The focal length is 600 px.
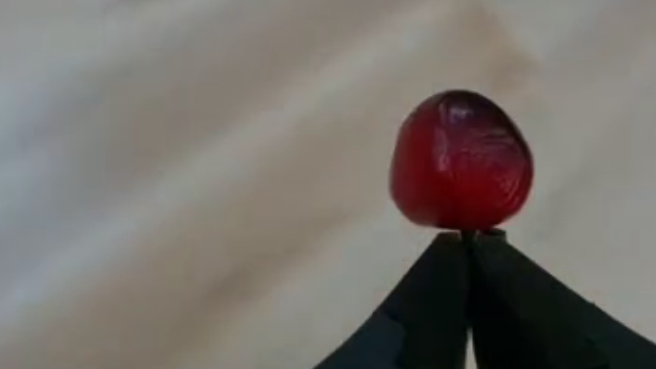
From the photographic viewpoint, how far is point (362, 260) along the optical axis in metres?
0.193

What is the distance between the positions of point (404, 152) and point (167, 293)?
0.321 ft

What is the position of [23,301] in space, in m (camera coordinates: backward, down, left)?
(-0.168, 0.030, 0.078)

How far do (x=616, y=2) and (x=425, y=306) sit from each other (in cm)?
22.4

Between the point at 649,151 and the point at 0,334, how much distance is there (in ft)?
0.763

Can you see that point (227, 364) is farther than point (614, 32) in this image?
No

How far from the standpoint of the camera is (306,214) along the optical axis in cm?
19.1

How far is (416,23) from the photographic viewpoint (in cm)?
21.4

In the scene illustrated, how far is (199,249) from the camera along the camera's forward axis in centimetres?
18.0

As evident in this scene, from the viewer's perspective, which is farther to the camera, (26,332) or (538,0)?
(538,0)

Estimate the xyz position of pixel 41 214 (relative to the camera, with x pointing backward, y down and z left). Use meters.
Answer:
(-0.172, 0.008, 0.076)

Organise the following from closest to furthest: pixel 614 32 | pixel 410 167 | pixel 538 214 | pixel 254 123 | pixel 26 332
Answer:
pixel 410 167
pixel 26 332
pixel 254 123
pixel 538 214
pixel 614 32

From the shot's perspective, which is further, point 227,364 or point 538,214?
point 538,214

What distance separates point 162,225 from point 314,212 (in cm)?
4.4

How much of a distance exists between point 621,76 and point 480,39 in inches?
2.70

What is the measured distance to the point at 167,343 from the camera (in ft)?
0.571

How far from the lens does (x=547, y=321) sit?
2.72 inches

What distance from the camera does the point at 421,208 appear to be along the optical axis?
0.342ft

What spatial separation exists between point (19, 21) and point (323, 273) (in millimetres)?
115

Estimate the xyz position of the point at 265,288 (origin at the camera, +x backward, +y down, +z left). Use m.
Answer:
(-0.184, 0.030, 0.018)

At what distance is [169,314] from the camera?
0.575 ft

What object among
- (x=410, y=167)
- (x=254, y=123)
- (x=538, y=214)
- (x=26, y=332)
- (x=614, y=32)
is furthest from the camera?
(x=614, y=32)

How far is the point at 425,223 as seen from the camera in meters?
0.106
